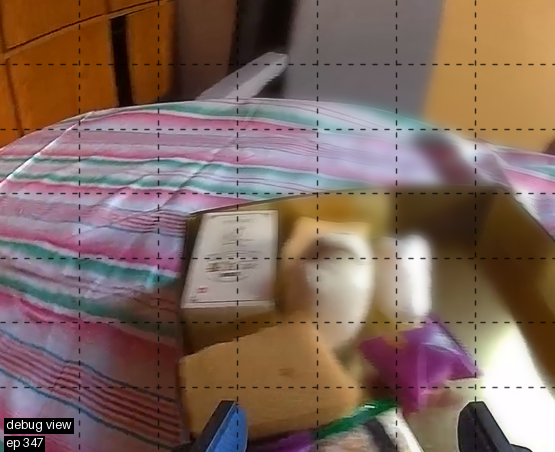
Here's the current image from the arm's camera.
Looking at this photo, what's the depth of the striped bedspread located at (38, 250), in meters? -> 0.352
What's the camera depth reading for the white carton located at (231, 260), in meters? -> 0.244
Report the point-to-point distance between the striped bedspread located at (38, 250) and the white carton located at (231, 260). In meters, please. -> 0.242
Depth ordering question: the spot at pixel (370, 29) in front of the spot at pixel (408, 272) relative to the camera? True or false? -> False
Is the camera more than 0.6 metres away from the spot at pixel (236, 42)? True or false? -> True
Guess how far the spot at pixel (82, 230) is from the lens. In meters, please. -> 0.371
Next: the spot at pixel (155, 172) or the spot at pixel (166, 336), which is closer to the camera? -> spot at pixel (166, 336)
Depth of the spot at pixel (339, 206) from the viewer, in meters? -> 0.307
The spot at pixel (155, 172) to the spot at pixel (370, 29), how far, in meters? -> 0.722
